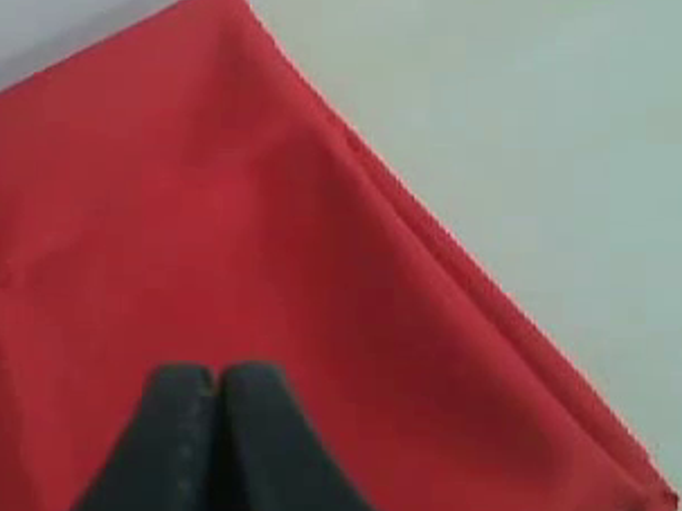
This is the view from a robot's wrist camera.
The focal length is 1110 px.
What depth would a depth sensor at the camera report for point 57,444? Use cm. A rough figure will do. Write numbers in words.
Forty-eight centimetres.

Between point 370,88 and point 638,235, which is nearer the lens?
Point 638,235.

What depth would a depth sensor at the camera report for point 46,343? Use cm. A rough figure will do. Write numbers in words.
Fifty-two centimetres.

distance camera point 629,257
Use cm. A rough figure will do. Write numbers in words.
Fifty-one centimetres.

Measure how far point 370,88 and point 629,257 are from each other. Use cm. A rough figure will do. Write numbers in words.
Eighteen centimetres.

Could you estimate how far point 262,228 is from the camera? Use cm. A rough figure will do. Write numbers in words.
Fifty-four centimetres.

